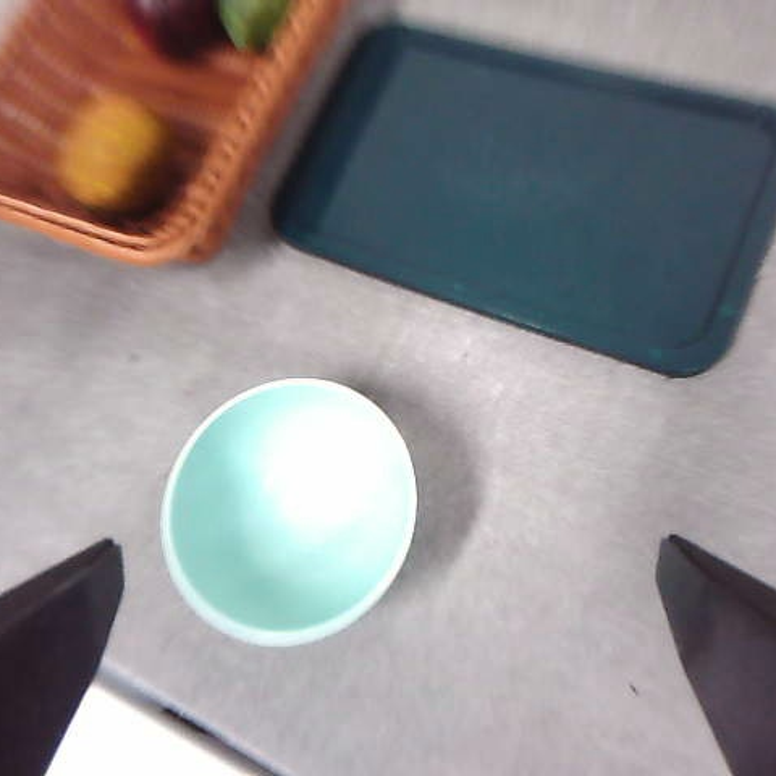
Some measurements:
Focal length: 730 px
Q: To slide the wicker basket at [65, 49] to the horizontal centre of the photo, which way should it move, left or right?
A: right
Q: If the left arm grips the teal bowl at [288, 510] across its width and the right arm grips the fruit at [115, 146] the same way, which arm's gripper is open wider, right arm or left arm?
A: left arm
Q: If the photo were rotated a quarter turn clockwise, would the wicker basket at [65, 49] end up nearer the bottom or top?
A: top
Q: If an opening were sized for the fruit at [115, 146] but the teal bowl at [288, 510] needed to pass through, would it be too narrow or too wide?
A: too narrow
